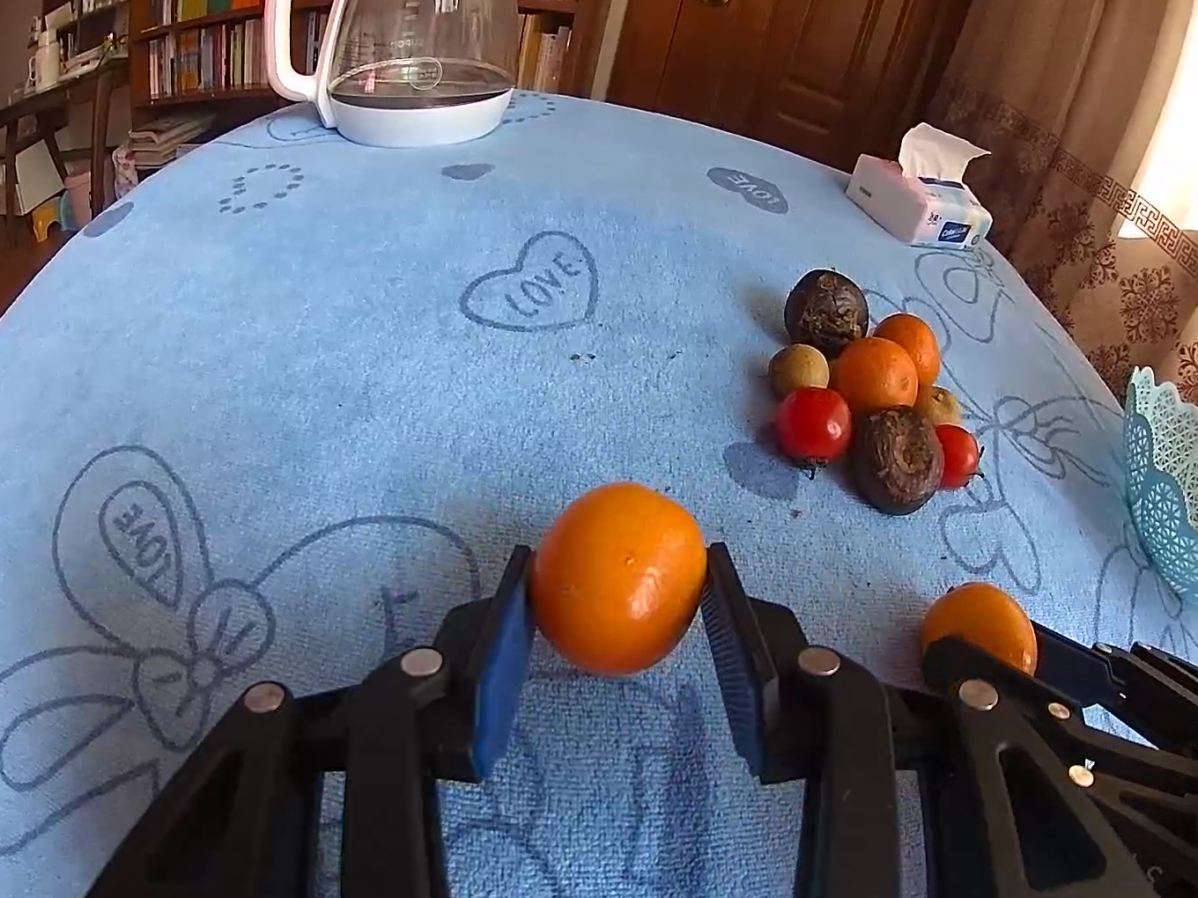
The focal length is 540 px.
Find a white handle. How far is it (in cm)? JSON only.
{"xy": [299, 87], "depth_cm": 29.5}
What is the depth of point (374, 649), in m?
0.12
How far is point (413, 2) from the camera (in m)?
0.27
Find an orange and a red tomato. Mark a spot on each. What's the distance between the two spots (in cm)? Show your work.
Orange: at (617, 571), depth ~ 9.6 cm
Red tomato: at (813, 416), depth ~ 18.5 cm
Difference in the image plane ~ 7.6 cm
Depth difference = 18.5 - 9.6 = 8.9 cm
Total distance = sqrt(difference in the image plane**2 + depth difference**2) = sqrt(7.6**2 + 8.9**2) = 11.7 cm
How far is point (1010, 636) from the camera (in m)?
0.12
